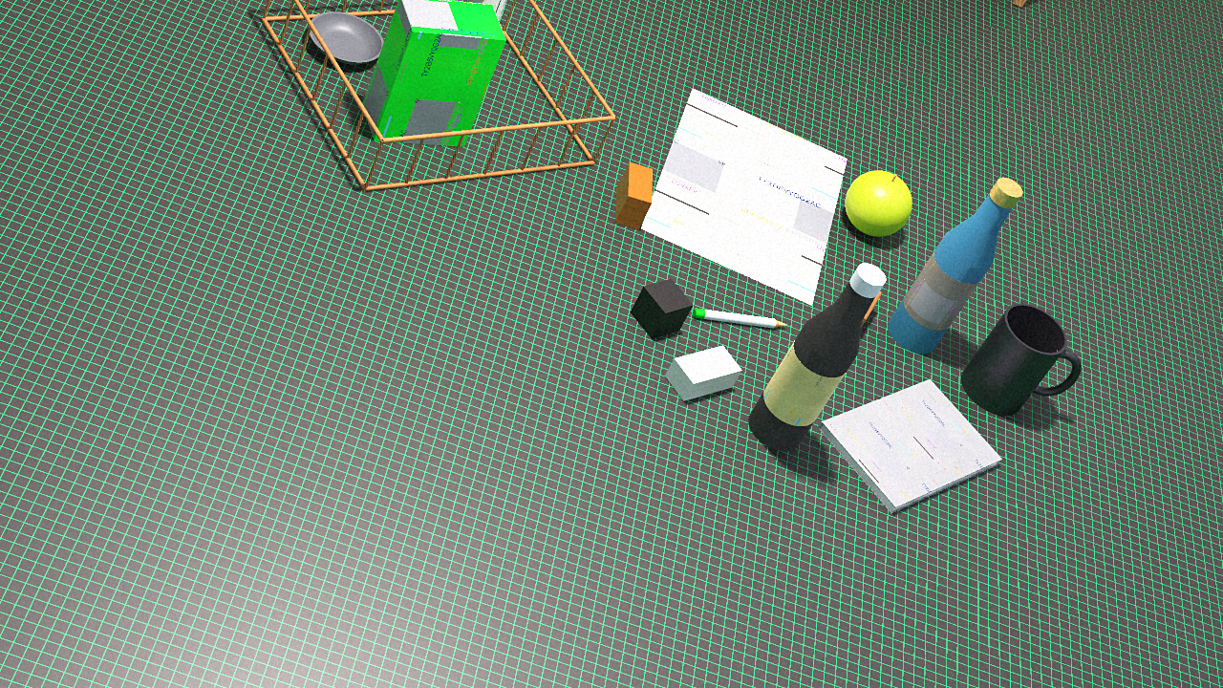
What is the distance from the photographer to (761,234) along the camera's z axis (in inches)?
86.80

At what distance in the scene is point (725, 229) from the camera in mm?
2188

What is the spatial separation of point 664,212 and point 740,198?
4.57 inches

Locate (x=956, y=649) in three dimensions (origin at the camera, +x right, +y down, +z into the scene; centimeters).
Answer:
(33.5, 29.6, 186.4)

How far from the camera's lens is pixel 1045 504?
205.8 centimetres

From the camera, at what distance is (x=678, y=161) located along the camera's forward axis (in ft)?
7.363

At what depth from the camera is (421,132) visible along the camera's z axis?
6.847 ft

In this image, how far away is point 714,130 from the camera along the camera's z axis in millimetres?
2313

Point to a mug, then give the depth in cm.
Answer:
(1018, 360), 207.8 cm

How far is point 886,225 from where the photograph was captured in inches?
88.09

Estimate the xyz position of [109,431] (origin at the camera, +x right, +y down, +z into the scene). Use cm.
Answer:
(-44.0, 7.7, 168.3)

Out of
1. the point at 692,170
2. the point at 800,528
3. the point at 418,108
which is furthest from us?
the point at 692,170

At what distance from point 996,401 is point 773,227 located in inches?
12.81

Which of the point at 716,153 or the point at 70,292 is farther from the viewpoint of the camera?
the point at 716,153

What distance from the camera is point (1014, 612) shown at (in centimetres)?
192.8

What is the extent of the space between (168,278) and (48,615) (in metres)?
0.409

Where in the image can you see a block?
(633, 196)

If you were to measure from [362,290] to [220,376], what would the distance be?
7.84 inches

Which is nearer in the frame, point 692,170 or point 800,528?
point 800,528
